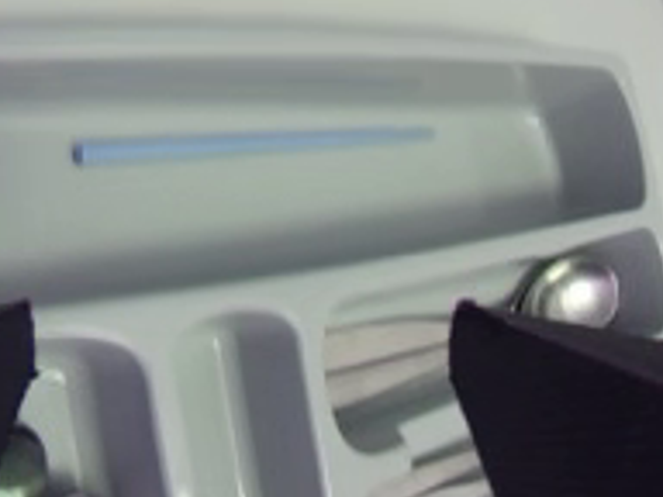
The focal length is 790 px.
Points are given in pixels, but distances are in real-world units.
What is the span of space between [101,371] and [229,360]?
49 millimetres

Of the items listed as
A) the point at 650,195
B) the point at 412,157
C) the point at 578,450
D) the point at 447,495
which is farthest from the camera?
the point at 650,195

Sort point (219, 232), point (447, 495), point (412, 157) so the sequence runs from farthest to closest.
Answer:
point (412, 157) > point (447, 495) > point (219, 232)

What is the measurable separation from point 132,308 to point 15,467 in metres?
0.059

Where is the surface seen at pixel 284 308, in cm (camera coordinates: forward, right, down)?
(24.2, -1.4, 1.9)

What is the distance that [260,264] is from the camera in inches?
11.47

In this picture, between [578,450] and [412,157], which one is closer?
[578,450]

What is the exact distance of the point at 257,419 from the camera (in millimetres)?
257

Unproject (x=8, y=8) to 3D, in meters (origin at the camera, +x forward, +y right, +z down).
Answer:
(0.242, -0.110, -0.080)

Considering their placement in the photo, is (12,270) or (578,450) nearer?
(578,450)

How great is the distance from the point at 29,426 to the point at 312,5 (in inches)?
8.43

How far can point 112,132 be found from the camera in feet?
0.850

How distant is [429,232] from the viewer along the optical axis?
1.162ft

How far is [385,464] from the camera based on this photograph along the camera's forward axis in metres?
0.257

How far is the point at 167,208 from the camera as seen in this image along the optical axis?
27.1 centimetres

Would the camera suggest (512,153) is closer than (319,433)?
No

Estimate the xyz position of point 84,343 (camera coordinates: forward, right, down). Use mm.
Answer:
(210, -68, 28)

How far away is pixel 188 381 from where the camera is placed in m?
0.252

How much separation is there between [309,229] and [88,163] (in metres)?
0.095

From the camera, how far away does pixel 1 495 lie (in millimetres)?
205

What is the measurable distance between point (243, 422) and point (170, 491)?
5.1 centimetres

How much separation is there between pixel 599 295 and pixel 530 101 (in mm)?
108

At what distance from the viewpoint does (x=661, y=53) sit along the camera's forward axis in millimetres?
568
